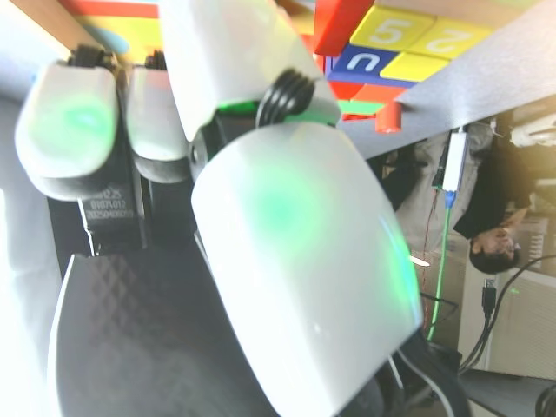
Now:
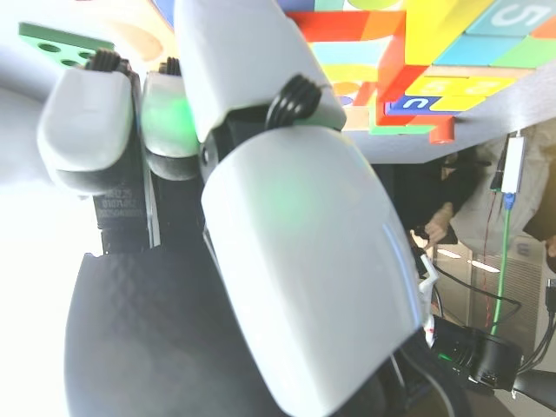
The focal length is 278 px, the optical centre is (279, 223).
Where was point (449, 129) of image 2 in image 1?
[396, 114]
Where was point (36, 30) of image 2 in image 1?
out of view
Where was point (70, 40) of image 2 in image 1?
out of view
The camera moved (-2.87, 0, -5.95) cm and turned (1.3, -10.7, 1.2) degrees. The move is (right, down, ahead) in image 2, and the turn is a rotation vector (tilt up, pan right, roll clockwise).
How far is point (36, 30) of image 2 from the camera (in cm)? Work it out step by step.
Match in image 1: out of view, so can't triangulate
Depth ≈ 16.4 cm
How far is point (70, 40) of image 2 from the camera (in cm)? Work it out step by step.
Match in image 1: out of view, so can't triangulate
Depth ≈ 17.2 cm
